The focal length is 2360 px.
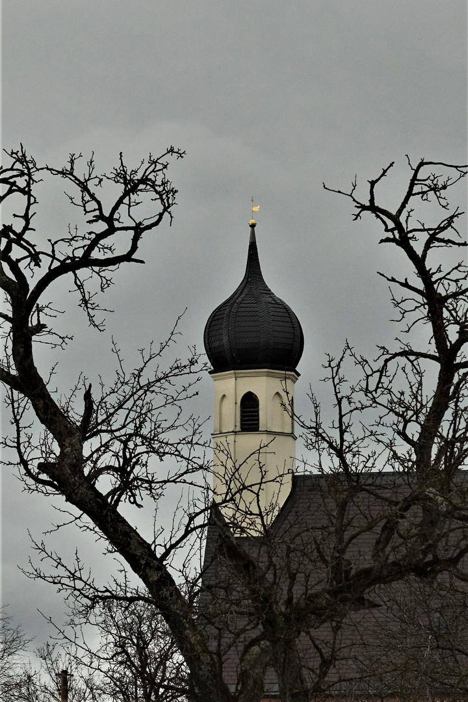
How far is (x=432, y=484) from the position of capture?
56.2ft

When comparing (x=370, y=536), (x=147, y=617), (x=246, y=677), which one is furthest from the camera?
(x=370, y=536)

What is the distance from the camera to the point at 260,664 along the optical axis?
17125 mm

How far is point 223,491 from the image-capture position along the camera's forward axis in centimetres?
5897

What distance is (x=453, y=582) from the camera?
24.3 metres

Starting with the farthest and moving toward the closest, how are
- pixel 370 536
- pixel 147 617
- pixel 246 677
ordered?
pixel 370 536 > pixel 147 617 > pixel 246 677

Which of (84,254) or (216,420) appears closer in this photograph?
(84,254)

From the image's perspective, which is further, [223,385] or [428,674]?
[223,385]

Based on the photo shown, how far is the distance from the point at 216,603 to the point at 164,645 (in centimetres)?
304

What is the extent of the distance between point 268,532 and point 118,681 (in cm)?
317

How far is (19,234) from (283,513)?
39621 millimetres

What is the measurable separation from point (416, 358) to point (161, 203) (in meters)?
3.34

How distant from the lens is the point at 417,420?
19062 mm

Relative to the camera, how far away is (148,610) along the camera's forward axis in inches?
874

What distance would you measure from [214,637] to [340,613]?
4.37 feet

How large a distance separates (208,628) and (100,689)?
2259 cm

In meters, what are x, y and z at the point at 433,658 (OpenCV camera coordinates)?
(2.27, 3.50, 26.87)

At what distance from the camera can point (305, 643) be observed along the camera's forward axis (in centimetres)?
4934

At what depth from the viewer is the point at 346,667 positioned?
48.6 metres

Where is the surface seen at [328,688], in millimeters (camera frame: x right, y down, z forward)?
(682, 2434, 17016)

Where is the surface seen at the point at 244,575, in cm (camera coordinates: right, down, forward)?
(8, 169, 1777)

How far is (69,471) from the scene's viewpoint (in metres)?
17.1
